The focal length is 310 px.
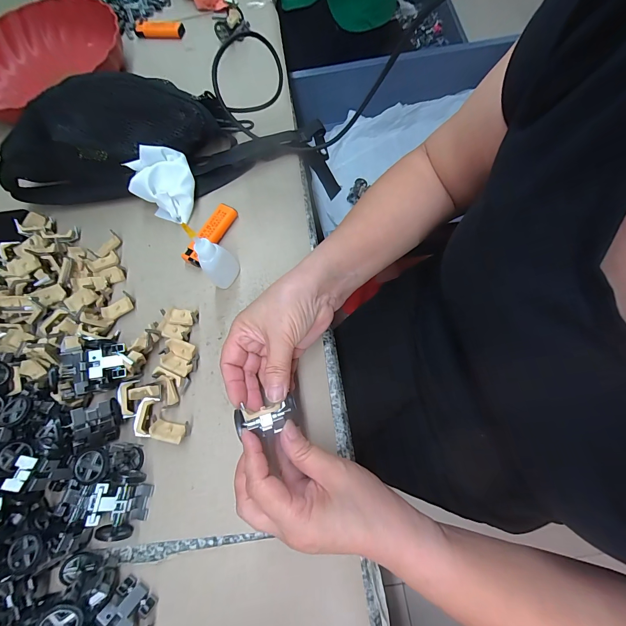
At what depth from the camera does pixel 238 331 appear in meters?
0.271

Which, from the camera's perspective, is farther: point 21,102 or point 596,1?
point 21,102

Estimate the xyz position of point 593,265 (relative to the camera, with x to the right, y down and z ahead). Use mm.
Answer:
(139, -24, 155)

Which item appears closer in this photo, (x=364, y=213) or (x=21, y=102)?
(x=364, y=213)

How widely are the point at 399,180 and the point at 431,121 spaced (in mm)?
558

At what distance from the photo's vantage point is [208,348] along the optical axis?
12.64 inches

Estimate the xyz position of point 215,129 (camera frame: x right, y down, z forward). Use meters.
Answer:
(-0.116, -0.220, 0.372)

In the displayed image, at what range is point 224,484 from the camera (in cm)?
27.7

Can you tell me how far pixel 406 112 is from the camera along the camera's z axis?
717mm

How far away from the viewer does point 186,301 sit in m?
0.344

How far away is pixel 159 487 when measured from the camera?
282 millimetres

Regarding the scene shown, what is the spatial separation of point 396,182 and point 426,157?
0.134ft

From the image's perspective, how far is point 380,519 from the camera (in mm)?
202

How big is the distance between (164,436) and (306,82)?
0.735m

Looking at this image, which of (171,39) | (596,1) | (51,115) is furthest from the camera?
(171,39)

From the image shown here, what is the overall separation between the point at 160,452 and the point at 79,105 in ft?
1.238

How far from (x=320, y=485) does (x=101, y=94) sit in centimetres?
44.7

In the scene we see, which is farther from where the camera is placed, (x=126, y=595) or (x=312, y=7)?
(x=312, y=7)

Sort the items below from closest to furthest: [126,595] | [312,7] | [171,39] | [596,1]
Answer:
1. [596,1]
2. [126,595]
3. [171,39]
4. [312,7]

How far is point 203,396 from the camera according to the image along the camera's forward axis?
306 millimetres

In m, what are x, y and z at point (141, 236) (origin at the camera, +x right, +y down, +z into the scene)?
(-0.210, -0.093, 0.382)

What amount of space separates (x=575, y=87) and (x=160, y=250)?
384 mm

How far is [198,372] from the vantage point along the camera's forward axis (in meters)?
0.314
